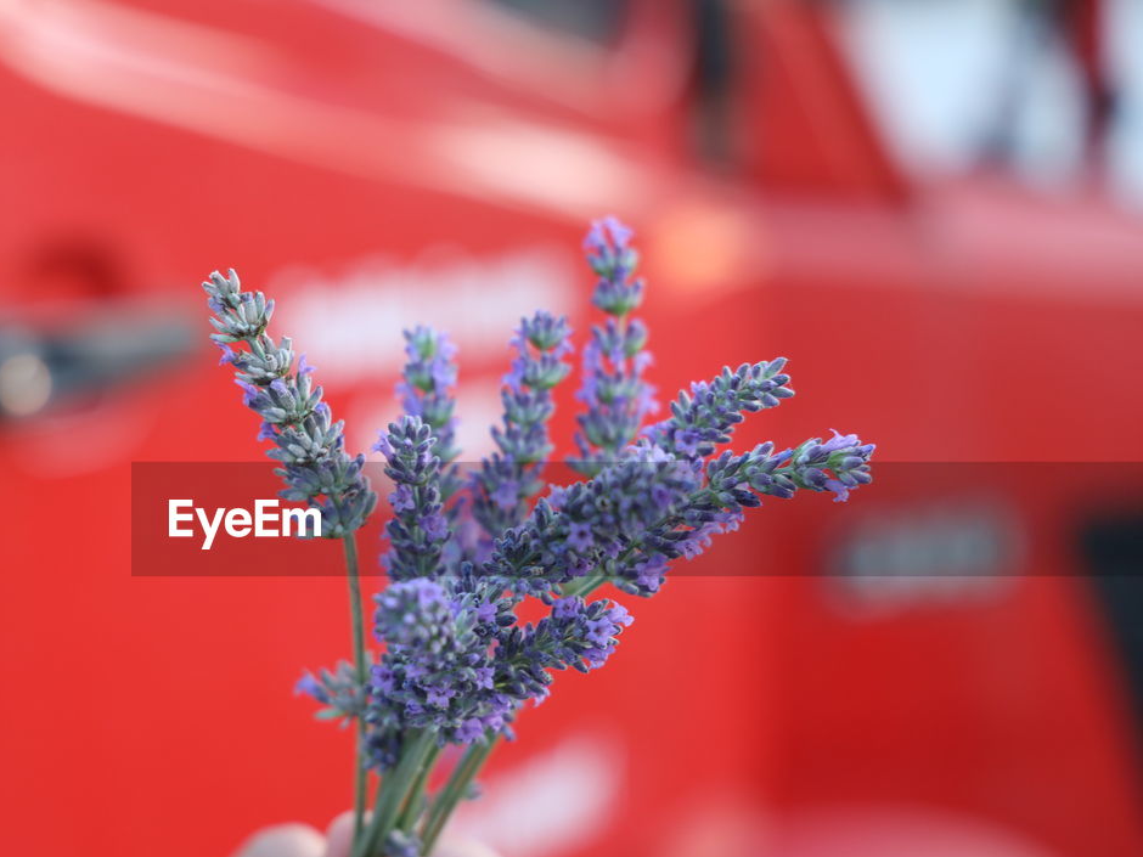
> Say whether the spot at pixel (x=534, y=355) is located less than 8.4 inches from the camera that shot this.
no
> Next, the distance between the purple flower at (x=735, y=499) and the lavender bouquet at (x=507, y=525).
2.4 inches
> Give the depth of the lavender bouquet relative to the camera.
20.0 inches
> Any idea how far the spot at pixel (x=293, y=394) is from the green stem at (x=359, y=676)?
2.8 inches
